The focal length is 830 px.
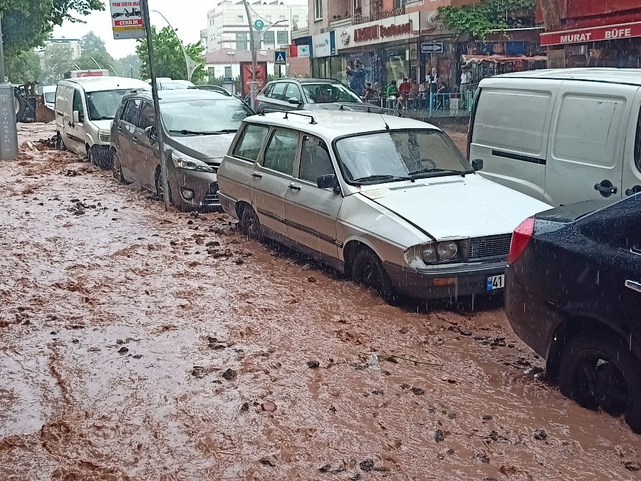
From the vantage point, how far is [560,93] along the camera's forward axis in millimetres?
7607

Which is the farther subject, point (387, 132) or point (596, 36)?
point (596, 36)

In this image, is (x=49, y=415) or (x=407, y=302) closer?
(x=49, y=415)

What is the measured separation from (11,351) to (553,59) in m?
18.0

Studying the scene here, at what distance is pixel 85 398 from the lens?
208 inches

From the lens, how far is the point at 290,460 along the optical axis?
4.42m

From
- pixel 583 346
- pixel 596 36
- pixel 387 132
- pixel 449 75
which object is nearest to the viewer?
pixel 583 346

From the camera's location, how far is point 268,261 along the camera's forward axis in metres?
8.79

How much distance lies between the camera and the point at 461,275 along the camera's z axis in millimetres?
6436

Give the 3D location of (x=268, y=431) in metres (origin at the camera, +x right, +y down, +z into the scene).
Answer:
(-0.30, 1.09, 4.78)

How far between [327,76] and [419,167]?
117 feet

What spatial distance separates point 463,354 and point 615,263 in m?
1.81

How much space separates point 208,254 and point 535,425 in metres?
5.16

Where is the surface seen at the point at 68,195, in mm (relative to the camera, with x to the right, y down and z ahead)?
(-4120, -733, 13467)

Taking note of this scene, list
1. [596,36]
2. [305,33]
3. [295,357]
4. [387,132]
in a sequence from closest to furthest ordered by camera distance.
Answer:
[295,357] → [387,132] → [596,36] → [305,33]

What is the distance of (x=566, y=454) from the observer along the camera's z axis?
14.5 feet

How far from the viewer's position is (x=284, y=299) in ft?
24.5

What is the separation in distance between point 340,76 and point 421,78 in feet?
30.2

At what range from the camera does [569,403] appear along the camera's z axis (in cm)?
493

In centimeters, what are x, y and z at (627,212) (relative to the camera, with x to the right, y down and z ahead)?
(162, -15, 448)

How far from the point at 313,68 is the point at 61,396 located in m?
39.9

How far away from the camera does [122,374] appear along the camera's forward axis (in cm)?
570

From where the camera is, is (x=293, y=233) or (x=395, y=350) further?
(x=293, y=233)
